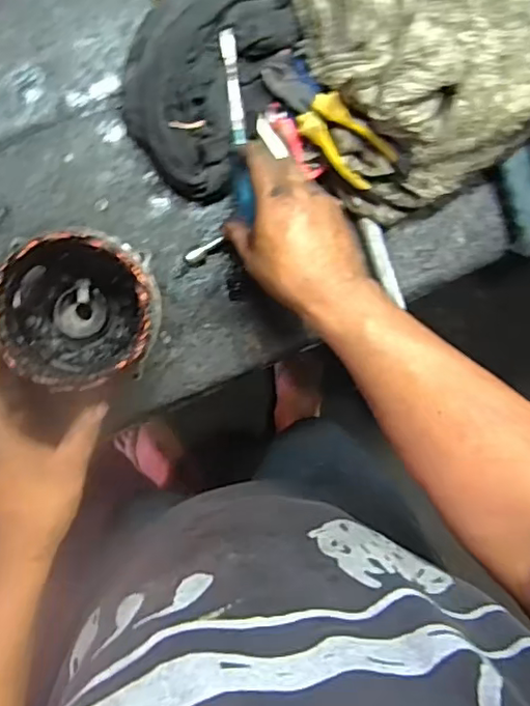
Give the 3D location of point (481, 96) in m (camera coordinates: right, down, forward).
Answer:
(0.185, -0.221, 0.538)

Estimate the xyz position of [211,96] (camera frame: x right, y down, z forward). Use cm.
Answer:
(-4.8, -22.7, 54.1)

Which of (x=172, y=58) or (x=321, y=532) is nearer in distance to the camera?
(x=321, y=532)

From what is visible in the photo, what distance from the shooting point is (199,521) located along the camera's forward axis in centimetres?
45.8

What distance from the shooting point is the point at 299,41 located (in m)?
0.539

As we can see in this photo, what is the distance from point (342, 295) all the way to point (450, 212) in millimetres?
239

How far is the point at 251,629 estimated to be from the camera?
0.310 meters

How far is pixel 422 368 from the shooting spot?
0.438 m

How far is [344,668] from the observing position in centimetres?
27.2

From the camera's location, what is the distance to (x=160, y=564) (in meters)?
0.395

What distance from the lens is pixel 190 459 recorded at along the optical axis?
4.309 ft

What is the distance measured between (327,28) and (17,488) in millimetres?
446

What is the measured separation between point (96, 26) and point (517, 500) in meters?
0.532

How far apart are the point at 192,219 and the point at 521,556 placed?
39.8 centimetres

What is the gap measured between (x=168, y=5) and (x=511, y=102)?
31.1 centimetres

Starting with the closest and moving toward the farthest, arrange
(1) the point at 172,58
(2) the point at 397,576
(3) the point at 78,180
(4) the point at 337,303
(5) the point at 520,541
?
(2) the point at 397,576 < (5) the point at 520,541 < (4) the point at 337,303 < (1) the point at 172,58 < (3) the point at 78,180

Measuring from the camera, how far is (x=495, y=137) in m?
0.556

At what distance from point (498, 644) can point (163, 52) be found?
487 mm

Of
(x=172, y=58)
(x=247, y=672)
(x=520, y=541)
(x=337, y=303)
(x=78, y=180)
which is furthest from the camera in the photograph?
(x=78, y=180)

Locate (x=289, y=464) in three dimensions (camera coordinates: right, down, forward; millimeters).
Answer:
(29, 133, 766)

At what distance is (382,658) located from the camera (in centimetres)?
27.3

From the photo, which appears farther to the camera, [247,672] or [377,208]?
[377,208]

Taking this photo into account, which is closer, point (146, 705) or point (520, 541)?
point (146, 705)
